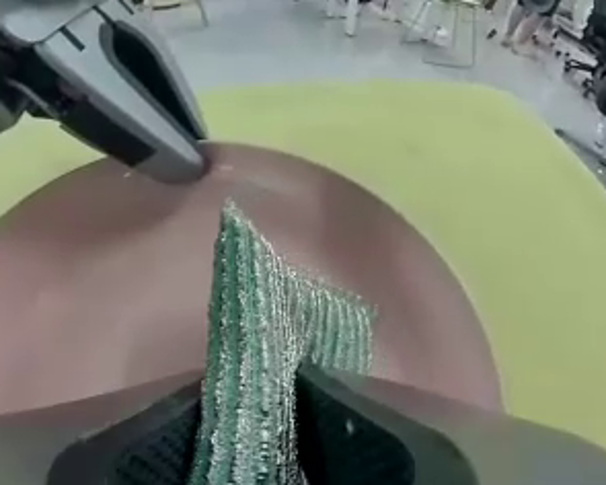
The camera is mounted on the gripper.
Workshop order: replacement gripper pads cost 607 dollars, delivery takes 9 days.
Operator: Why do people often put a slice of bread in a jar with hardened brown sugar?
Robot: The bread gives the sugar moisture, which softens it again.
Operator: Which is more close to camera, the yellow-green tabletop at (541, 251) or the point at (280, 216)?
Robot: the point at (280, 216)
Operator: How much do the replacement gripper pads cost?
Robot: The replacement gripper pads cost 607 dollars.
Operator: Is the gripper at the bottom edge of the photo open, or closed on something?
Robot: Closed on a cloth
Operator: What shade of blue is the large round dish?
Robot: The round dish isn't blue; it's a dull pink.
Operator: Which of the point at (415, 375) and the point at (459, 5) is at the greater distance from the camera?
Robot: the point at (459, 5)
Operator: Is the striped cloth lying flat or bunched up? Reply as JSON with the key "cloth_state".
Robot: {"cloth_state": "bunched up"}
